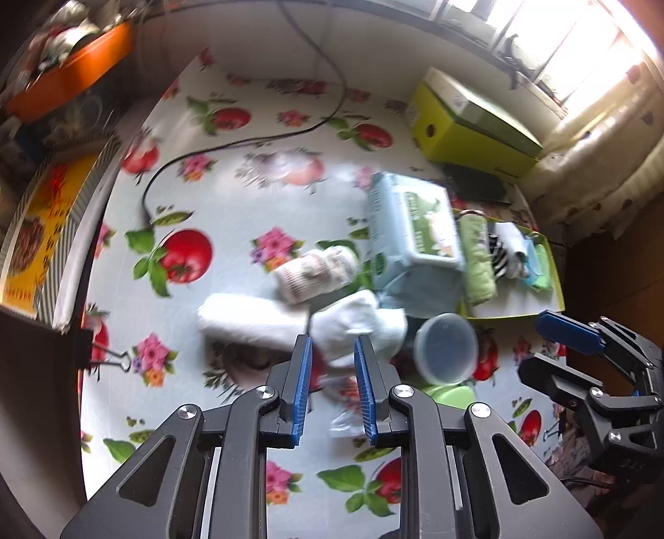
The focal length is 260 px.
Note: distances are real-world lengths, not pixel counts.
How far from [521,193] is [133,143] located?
30.37 inches

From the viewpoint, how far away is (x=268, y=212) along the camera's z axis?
0.961ft

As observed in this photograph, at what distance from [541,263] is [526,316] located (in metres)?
0.148

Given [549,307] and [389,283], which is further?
[549,307]

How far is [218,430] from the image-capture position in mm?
64

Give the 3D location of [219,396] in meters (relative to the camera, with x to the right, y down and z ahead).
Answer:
(-0.109, 0.116, 0.215)

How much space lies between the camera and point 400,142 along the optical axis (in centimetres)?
40.0

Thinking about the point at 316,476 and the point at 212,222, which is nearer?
the point at 316,476

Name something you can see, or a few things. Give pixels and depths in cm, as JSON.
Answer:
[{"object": "white rolled towel", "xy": [249, 319], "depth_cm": 22.3}, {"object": "crumpled white sock", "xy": [356, 323], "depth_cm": 22.5}]

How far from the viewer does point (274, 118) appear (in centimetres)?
35.7

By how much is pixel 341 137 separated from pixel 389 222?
20.4cm

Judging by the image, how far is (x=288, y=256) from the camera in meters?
0.279

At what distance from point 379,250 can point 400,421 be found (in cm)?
21.7

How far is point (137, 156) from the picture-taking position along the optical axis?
250mm

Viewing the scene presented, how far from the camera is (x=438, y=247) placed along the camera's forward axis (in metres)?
0.243

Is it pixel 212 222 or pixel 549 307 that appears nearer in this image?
pixel 212 222

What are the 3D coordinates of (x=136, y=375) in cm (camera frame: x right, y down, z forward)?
(-20.6, 10.3, 19.9)

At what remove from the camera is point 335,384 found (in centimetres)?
23.6
